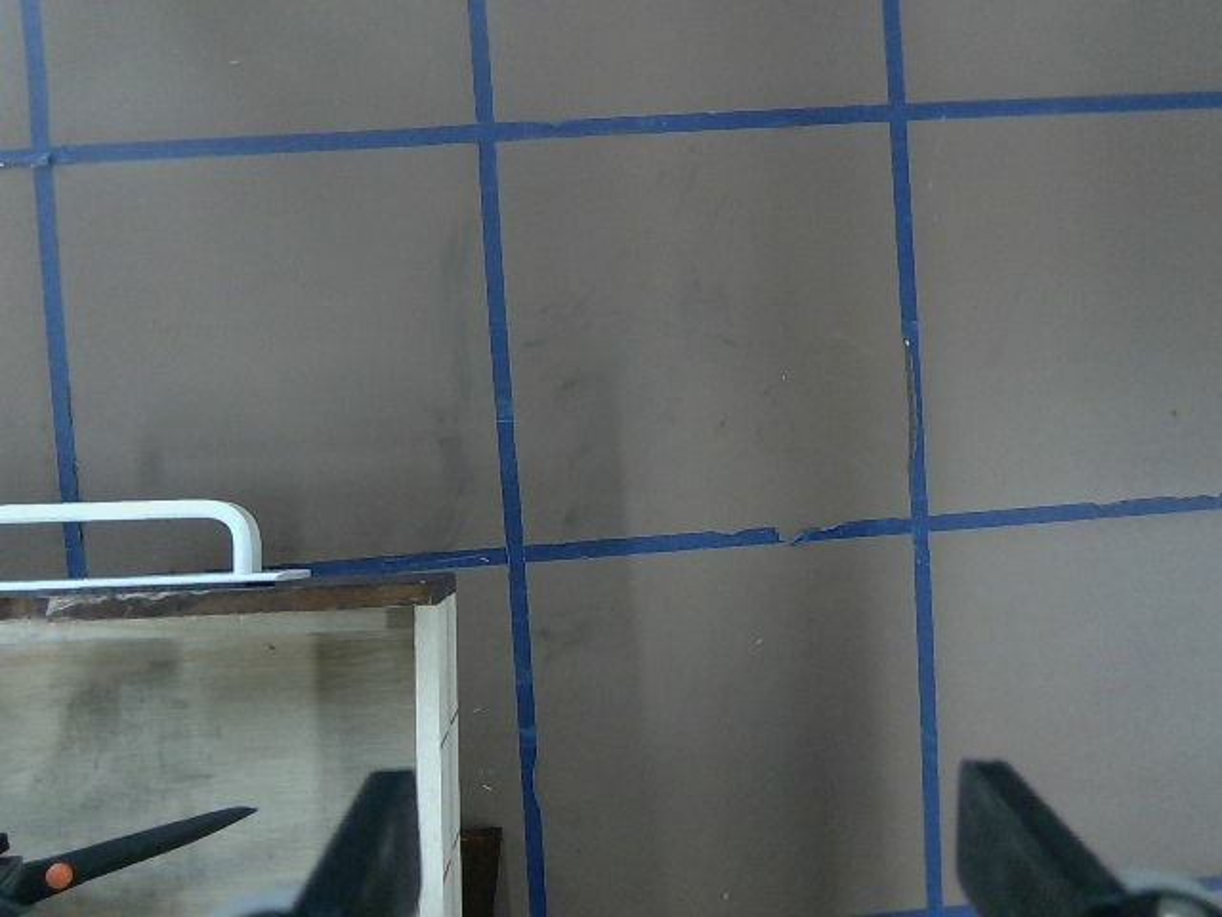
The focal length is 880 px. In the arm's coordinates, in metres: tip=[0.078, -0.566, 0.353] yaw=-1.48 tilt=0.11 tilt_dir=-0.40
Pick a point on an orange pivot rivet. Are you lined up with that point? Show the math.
Orange pivot rivet: pixel (62, 874)
Where the gripper would land: (605, 563)
Gap right in the image ≈ -0.223 m
Gap up in the image ≈ -0.102 m
Image right, in the arm's axes = (cos(yaw), sin(yaw)) = (cos(-1.48), sin(-1.48)) = (0.091, -0.996)
Image up, in the arm's axes = (-sin(yaw), cos(yaw)) = (0.996, 0.091)
Move = gap right × image right + gap up × image up = -0.223 × (0.091, -0.996) + (-0.102) × (0.996, 0.091) = (-0.122, 0.213) m
New position = tip + move = (0.078, -0.566) + (-0.122, 0.213) = (-0.044, -0.353) m
Length of the move = √((-0.122)² + 0.213²) = 0.245 m
Lined up (within 0.02 m)? 0.245 ≥ 0.02, so no
